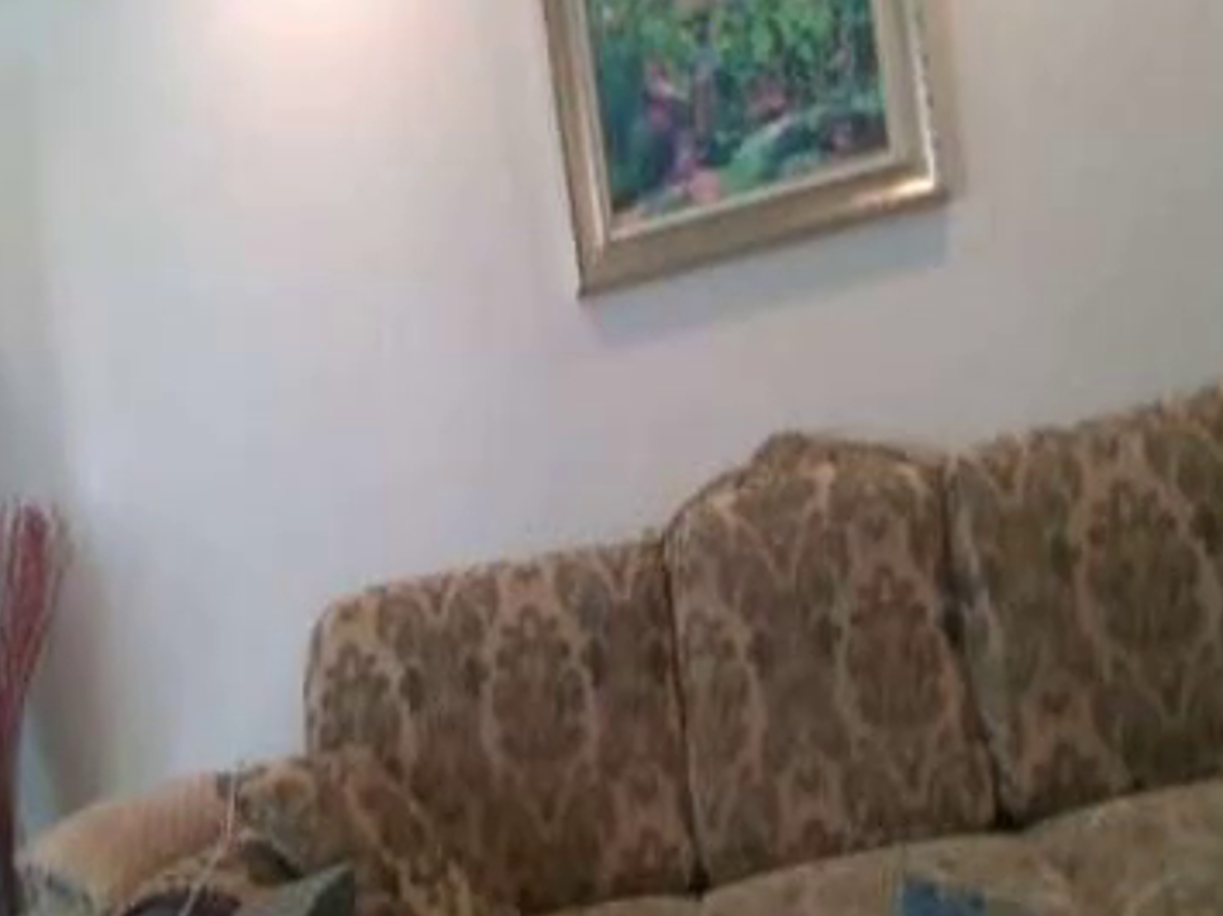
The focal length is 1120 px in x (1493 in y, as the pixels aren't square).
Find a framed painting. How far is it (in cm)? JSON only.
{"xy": [735, 8], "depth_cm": 243.0}
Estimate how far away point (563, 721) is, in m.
2.144
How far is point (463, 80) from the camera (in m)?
2.538
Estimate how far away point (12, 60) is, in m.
2.738
